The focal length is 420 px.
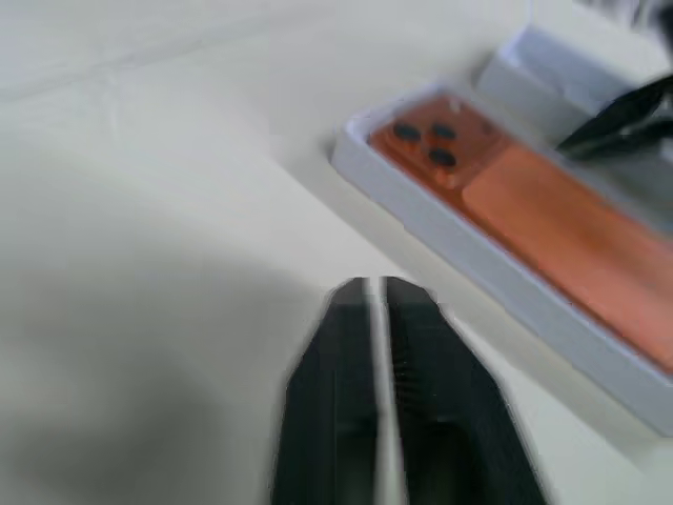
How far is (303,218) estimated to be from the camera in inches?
6.46

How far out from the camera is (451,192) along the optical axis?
0.558 feet

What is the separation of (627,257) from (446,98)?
11.6cm

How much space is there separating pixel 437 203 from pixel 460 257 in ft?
0.08

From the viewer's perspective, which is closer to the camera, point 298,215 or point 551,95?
point 298,215

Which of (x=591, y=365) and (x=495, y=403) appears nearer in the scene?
(x=495, y=403)

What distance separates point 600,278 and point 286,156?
0.14 meters

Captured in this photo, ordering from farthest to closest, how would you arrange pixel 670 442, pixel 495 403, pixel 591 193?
pixel 591 193, pixel 670 442, pixel 495 403

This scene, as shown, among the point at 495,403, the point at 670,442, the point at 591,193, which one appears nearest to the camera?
the point at 495,403

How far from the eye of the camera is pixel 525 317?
0.525 ft

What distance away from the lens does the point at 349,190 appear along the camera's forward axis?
183 mm

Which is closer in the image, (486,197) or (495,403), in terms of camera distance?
(495,403)

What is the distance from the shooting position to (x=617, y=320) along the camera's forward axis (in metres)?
0.15

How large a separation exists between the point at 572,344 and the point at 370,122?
12.5cm

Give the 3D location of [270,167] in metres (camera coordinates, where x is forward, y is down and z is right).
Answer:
(0.177, -0.037, -0.029)

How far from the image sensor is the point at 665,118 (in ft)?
0.71

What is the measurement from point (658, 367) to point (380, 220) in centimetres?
11.5

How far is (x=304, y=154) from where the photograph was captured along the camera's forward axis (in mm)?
189

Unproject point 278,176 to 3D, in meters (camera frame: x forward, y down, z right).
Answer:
(0.176, -0.033, -0.025)

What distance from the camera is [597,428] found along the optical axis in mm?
141

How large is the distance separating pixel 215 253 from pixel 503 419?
0.11 m

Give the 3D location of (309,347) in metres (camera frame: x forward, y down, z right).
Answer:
(0.070, 0.016, -0.005)

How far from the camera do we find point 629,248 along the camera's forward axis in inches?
7.09
